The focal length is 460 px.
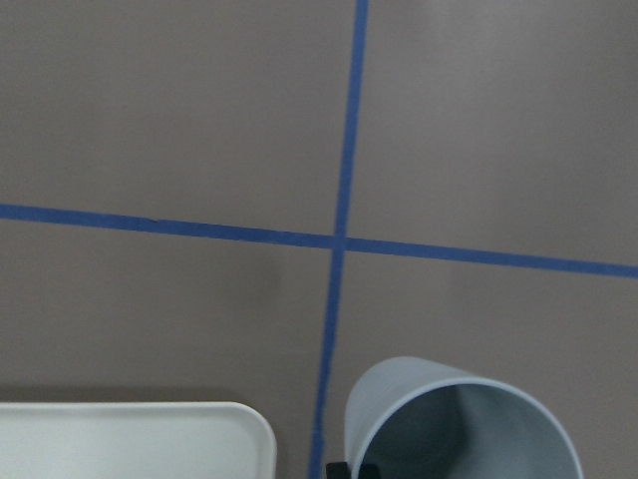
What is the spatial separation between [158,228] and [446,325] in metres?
0.23

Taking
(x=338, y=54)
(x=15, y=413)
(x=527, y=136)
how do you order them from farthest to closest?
(x=527, y=136)
(x=338, y=54)
(x=15, y=413)

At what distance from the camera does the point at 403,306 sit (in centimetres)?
35.3

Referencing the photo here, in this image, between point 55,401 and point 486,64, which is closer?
point 55,401

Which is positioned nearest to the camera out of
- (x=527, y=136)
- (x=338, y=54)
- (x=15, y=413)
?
(x=15, y=413)

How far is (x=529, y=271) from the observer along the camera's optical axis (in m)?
0.38

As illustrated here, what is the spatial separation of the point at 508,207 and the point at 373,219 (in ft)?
0.38

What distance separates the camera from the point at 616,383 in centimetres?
38.1

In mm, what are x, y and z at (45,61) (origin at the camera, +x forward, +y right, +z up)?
(321, -190, 126)

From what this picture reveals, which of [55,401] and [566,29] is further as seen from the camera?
[566,29]

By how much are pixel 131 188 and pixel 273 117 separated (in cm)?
11.4

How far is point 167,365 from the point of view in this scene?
319 mm

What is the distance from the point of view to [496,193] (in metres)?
0.38

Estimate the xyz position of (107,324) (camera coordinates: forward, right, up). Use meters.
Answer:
(0.314, -0.144, -0.056)

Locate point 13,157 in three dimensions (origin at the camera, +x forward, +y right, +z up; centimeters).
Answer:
(31.2, -20.7, 5.7)

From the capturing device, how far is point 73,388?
0.31m

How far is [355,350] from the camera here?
34.4 cm

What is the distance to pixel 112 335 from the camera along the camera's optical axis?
0.31 meters

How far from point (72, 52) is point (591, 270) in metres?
0.43

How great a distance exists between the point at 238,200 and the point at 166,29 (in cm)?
13.5

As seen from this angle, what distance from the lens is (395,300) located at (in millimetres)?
353

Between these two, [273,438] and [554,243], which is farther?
[554,243]

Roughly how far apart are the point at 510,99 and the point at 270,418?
0.32 metres
